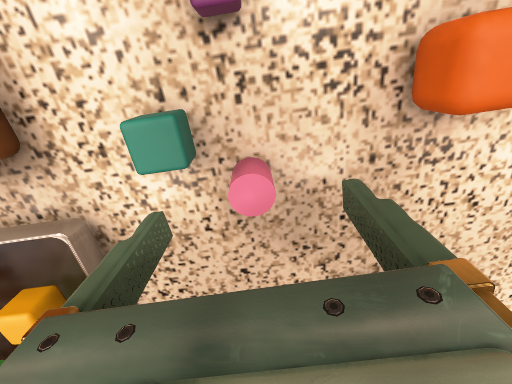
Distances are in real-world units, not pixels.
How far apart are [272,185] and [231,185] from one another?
0.030m

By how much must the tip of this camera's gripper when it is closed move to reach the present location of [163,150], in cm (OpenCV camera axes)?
(-6.3, -4.0, 1.9)

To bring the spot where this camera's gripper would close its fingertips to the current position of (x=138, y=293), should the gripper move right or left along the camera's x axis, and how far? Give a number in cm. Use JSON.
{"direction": "left", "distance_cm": 5.3}

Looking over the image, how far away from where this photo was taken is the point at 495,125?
0.668 feet

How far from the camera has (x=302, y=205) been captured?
232mm

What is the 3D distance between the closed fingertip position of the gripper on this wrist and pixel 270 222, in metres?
0.091

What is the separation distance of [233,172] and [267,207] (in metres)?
0.041

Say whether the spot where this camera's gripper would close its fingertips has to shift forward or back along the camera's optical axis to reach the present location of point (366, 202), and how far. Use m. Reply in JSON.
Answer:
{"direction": "back", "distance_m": 0.036}

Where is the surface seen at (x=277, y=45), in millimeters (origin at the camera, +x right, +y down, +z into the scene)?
(16, -106, 175)

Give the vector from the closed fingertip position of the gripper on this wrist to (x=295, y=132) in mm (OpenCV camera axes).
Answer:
(35, -61, 50)

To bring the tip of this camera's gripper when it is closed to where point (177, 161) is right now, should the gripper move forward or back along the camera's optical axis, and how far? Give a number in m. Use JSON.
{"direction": "forward", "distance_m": 0.023}

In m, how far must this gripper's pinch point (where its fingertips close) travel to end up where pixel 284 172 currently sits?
0.076

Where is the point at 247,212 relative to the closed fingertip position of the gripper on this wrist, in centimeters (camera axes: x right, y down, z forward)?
(-0.5, 0.5, 3.6)

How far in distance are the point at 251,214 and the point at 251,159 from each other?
4.8 centimetres

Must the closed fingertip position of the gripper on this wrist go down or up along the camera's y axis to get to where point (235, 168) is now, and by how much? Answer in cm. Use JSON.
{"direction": "up", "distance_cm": 3.1}

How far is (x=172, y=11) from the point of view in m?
0.166

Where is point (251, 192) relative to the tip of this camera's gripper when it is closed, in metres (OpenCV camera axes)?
(-0.001, -0.011, 0.029)

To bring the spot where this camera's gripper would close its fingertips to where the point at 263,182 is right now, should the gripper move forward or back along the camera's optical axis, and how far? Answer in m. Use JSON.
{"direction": "forward", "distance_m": 0.026}

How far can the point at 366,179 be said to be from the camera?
222 millimetres

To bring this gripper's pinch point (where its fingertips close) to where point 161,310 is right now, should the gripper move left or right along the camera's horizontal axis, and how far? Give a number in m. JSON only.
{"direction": "left", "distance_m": 0.023}
